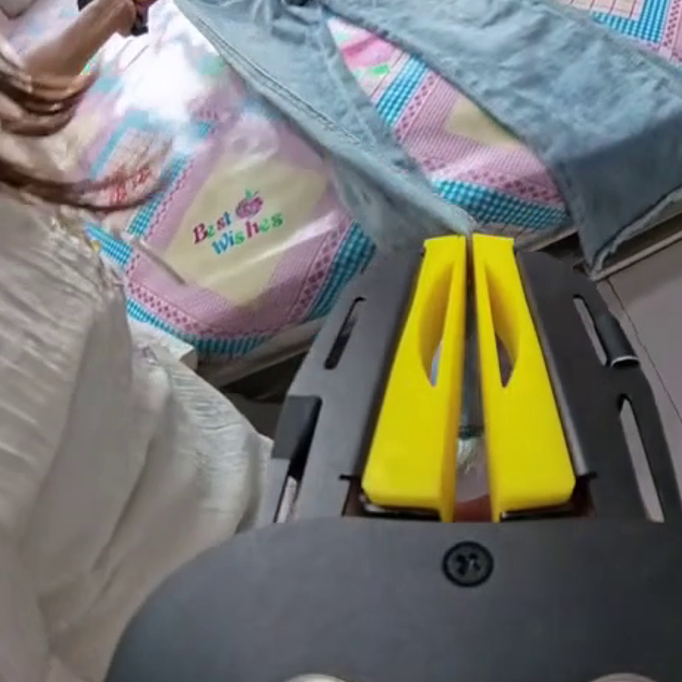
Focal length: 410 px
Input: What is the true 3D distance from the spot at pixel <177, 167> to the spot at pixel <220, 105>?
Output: 11.2 centimetres
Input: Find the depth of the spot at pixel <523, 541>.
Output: 5.0 centimetres
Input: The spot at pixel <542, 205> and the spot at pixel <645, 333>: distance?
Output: 82.9 centimetres
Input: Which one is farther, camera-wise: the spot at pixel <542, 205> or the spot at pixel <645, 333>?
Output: the spot at pixel <645, 333>
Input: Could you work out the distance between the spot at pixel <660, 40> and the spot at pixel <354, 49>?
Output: 43.6 centimetres
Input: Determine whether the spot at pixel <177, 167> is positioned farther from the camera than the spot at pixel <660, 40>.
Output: yes
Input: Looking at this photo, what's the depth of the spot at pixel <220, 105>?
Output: 56.2 centimetres
